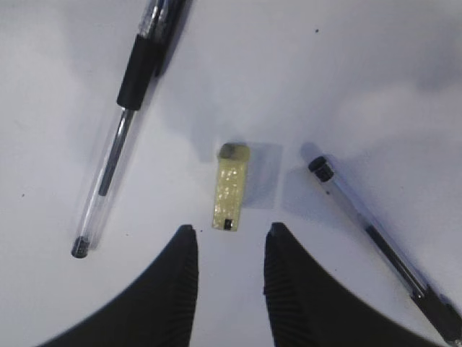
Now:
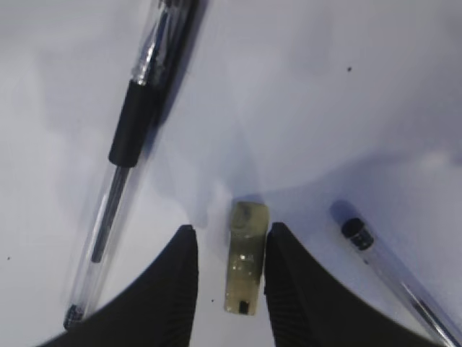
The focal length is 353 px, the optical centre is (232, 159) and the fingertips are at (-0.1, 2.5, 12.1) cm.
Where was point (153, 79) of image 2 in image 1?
[156, 34]
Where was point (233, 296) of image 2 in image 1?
[219, 214]
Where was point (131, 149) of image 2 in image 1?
[136, 95]
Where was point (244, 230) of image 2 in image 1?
[229, 159]
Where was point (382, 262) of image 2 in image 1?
[340, 192]
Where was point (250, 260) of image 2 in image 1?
[234, 184]
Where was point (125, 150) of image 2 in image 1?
[131, 95]
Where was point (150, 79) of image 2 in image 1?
[153, 34]
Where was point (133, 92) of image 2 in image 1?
[139, 45]
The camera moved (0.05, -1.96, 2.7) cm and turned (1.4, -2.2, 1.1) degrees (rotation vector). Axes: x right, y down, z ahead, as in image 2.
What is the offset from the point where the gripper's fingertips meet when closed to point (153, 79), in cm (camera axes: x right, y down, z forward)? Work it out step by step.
In image 1: (156, 34)
Lens distortion: small
Corrected for the turn = (156, 34) rotated by (-1.4, 2.2, -1.1) degrees = (168, 46)
Parallax in y = 46 - 79 = -33 px
Pixels from centre = 46 - 159 = -113 px
Depth = (focal length * move down - pixels from centre * move ahead) / parallax = (353 * (-1.96) - (-113) * 2.7) / (-33) = (-691.88 - (-305.1)) / (-33) = -386.78 / (-33) = 11.7 cm
Right of the camera = (x - centre x) * depth / focal length = (153 - 232) * 11.7 / 353 = -2.6 cm
Down from the camera = (y - centre y) * depth / focal length = (79 - 159) * 11.7 / 353 = -2.7 cm
Offset = (right, down, depth) - fingertips = (-2.6, -2.7, 11.7) - (-0.1, 2.5, 12.1) = (-2.5, -5.2, -0.4) cm
Between the fingers? no
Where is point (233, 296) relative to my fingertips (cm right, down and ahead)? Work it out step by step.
In image 1: (219, 214)
Lens distortion: small
Corrected for the turn = (219, 214) rotated by (-1.4, 2.2, -1.1) degrees = (234, 223)
Parallax in y = 223 - 296 = -73 px
Pixels from centre = 223 - 159 = 64 px
Depth = (focal length * move down - pixels from centre * move ahead) / parallax = (353 * (-1.96) - 64 * 2.7) / (-73) = (-691.88 - 172.8) / (-73) = -864.68 / (-73) = 11.8 cm
Right of the camera = (x - centre x) * depth / focal length = (233 - 232) * 11.8 / 353 = 0.0 cm
Down from the camera = (y - centre y) * depth / focal length = (296 - 159) * 11.8 / 353 = 4.6 cm
Offset = (right, down, depth) - fingertips = (0.0, 4.6, 11.8) - (-0.1, 2.5, 12.1) = (0.1, 2.1, -0.3) cm
Between the fingers? maybe
